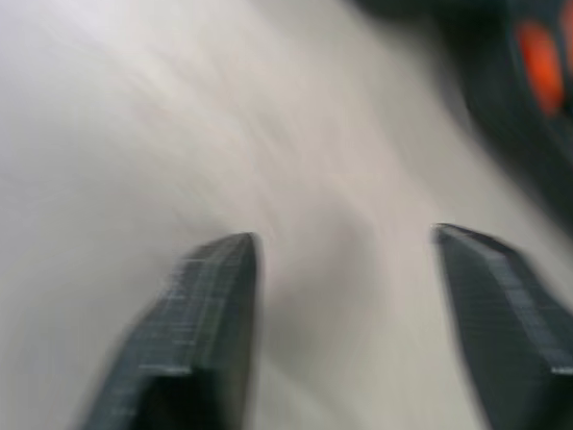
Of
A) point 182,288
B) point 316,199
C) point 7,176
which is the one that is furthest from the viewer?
point 316,199

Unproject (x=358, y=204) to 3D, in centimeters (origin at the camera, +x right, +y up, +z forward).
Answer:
(2.3, 0.3, 12.8)

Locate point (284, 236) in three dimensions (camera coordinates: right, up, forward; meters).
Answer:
(0.000, -0.006, 0.115)

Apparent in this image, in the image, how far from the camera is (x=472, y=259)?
7.7 centimetres

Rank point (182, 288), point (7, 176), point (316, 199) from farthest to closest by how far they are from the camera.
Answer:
1. point (316, 199)
2. point (7, 176)
3. point (182, 288)

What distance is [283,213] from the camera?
117 mm

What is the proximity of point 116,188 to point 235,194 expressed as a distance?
0.098ft

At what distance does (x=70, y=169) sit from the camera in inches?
3.79

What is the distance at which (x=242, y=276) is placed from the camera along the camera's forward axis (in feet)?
0.25

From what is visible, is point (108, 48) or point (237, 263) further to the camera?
point (108, 48)

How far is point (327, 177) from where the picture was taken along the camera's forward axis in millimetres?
126

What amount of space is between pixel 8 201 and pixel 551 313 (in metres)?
0.10

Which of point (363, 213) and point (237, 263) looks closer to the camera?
point (237, 263)

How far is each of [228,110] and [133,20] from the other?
34 mm

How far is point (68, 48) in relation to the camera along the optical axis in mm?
103

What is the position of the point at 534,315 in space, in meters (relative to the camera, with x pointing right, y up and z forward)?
(0.038, -0.016, 0.061)

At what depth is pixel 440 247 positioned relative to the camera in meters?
0.10

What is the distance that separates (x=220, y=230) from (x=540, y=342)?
75 millimetres

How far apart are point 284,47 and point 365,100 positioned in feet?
0.10

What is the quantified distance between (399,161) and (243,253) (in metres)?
0.08

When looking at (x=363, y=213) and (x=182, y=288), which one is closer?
(x=182, y=288)

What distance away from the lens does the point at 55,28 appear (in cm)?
10.4

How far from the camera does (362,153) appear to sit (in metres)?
0.13
